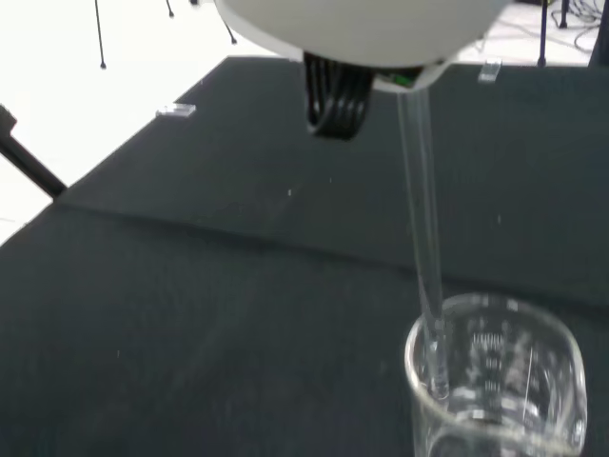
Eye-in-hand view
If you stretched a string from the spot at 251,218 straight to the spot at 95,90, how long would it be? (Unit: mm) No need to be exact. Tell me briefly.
Looks like 2370 millimeters.
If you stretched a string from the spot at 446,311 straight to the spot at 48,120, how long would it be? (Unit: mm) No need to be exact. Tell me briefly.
Looks like 2509 millimeters.
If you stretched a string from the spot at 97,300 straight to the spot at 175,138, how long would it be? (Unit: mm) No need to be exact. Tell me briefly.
Looks like 237 millimeters.
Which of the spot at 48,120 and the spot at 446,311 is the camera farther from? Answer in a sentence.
It's the spot at 48,120.
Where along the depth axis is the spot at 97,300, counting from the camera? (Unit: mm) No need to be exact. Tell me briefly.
Somewhere near 438 millimeters.
